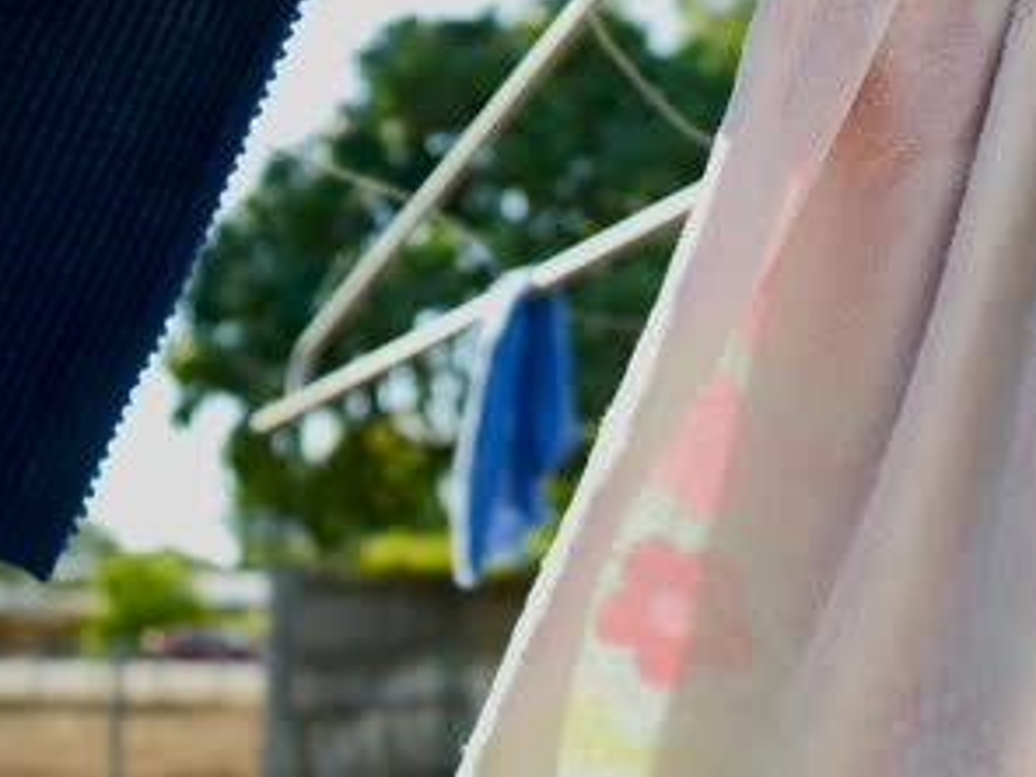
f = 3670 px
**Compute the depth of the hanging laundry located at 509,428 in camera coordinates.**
Approximately 13.6ft.

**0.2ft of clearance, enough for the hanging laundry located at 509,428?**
No.

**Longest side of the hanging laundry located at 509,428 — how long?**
Approximately 1.1ft.

